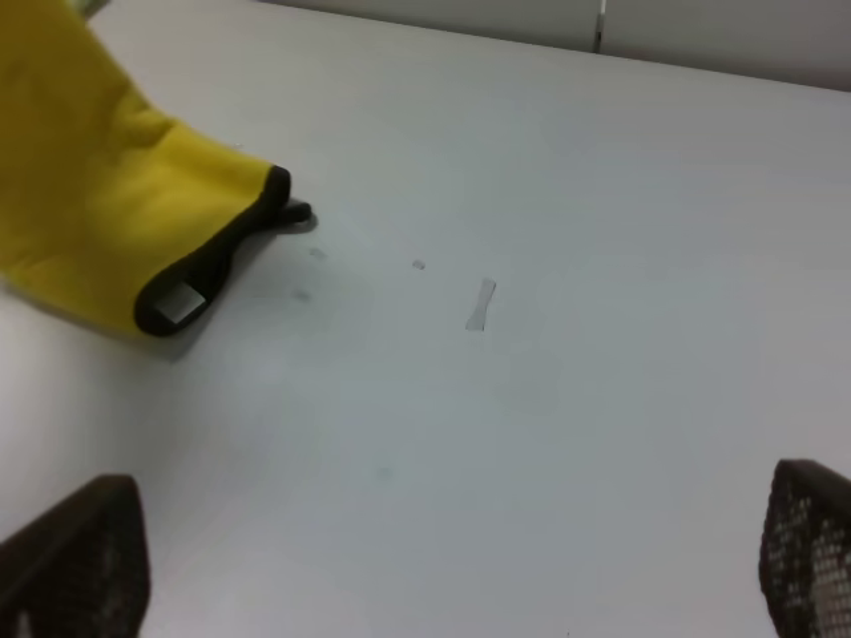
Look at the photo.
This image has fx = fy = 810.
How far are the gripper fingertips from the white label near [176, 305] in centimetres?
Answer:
It measures 38.2 centimeters.
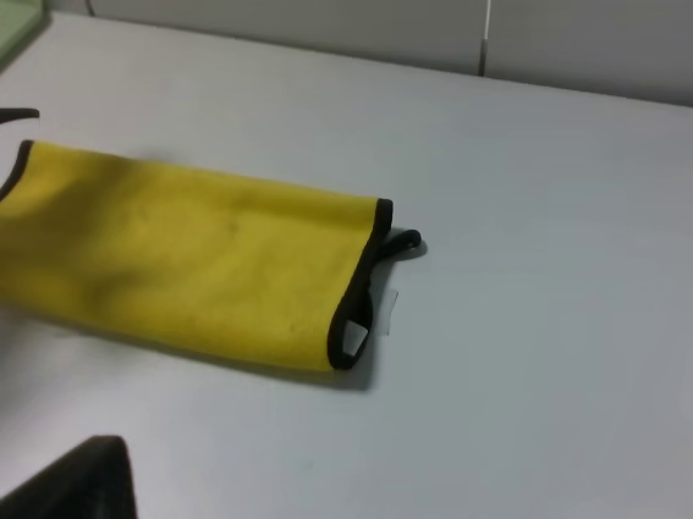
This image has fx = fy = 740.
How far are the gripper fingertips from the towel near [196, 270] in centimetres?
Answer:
It measures 41.4 centimeters.
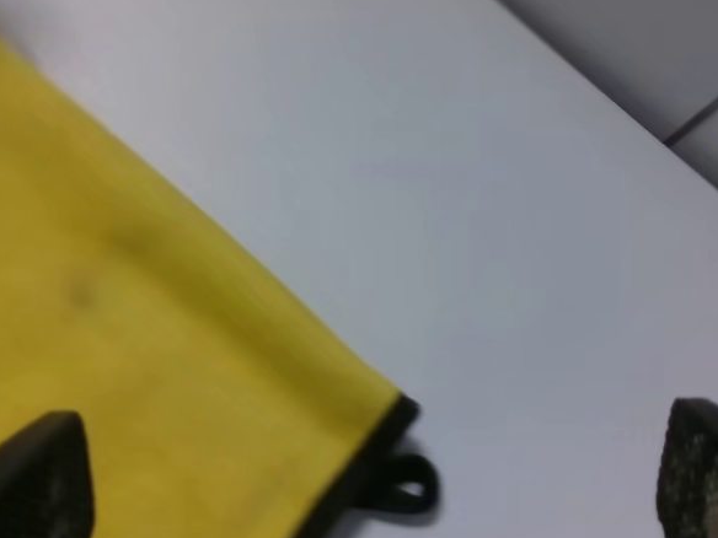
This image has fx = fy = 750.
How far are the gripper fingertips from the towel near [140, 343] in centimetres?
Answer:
It measures 14.9 centimeters.
